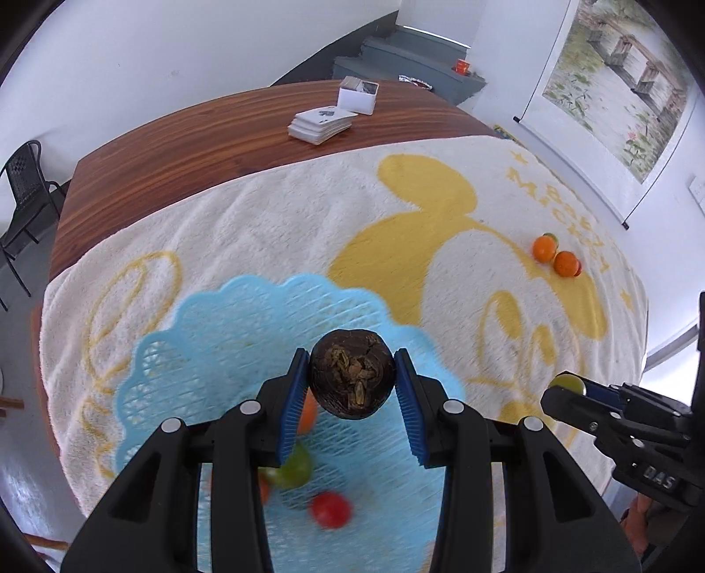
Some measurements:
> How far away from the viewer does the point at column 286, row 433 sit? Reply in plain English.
The distance from the camera to the point at column 286, row 433 is 75 mm.
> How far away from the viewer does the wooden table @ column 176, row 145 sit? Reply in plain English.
The z-distance from the camera to the wooden table @ column 176, row 145 is 334 mm.
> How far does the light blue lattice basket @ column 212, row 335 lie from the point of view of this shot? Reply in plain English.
As far as I can tell, the light blue lattice basket @ column 212, row 335 is 164 mm from the camera.
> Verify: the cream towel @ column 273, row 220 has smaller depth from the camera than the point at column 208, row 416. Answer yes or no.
No.
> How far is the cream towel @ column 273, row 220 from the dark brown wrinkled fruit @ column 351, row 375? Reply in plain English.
A string stretched from the cream towel @ column 273, row 220 to the dark brown wrinkled fruit @ column 351, row 375 would measure 207 mm.
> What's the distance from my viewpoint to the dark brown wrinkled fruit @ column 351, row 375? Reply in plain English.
The dark brown wrinkled fruit @ column 351, row 375 sits 103 mm from the camera.
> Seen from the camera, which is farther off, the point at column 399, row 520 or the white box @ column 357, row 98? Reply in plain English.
Of the pair the point at column 399, row 520 and the white box @ column 357, row 98, the one farther out is the white box @ column 357, row 98.
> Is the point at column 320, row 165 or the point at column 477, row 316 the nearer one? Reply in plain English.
Looking at the point at column 320, row 165 and the point at column 477, row 316, the camera sits closer to the point at column 477, row 316.
